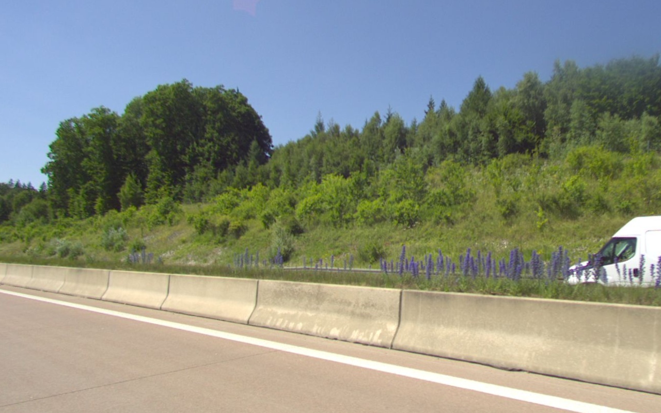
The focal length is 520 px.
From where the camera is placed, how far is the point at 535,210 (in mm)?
35692

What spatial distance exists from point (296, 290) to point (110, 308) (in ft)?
20.7

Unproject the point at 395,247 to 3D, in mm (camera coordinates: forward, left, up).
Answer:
(41085, -5306, -3158)

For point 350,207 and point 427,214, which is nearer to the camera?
point 427,214

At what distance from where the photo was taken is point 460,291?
6.92 metres

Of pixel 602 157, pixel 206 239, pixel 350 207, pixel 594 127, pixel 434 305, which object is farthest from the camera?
pixel 206 239

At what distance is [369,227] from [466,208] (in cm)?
977

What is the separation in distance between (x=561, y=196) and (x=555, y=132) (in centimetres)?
2881

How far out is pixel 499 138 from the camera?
65.0 m

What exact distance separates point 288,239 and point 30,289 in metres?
30.4

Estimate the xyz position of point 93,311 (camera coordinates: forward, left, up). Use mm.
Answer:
(12427, 5462, -2392)

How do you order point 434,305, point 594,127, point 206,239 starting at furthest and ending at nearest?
1. point 206,239
2. point 594,127
3. point 434,305

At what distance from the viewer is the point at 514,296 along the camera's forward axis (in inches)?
237

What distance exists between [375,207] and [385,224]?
6.12 feet

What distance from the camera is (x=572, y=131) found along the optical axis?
2254 inches

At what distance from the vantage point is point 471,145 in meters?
67.1

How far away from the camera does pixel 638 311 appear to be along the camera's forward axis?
5.02m

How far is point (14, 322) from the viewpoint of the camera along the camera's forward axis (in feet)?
35.9

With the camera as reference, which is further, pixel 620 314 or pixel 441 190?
pixel 441 190

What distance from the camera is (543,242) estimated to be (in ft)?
104

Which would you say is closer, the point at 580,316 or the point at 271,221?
the point at 580,316

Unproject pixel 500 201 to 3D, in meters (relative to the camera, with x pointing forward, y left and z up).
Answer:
(37.74, -12.79, 0.36)

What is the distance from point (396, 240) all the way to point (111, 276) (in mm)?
29586
